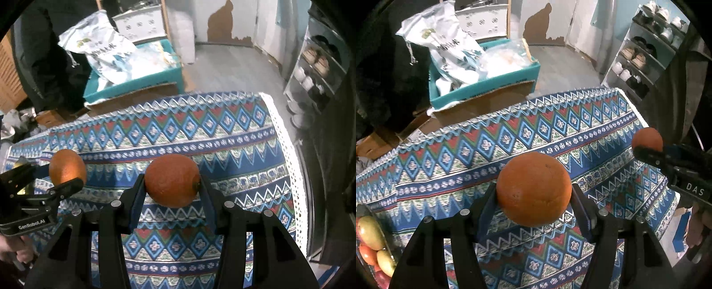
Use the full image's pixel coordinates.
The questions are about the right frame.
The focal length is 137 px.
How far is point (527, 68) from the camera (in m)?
0.358
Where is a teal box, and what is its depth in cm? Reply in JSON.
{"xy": [487, 82], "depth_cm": 32.4}
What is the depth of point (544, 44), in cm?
125.8
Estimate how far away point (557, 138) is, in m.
0.248
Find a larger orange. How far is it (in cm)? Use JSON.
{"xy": [534, 189], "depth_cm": 8.6}
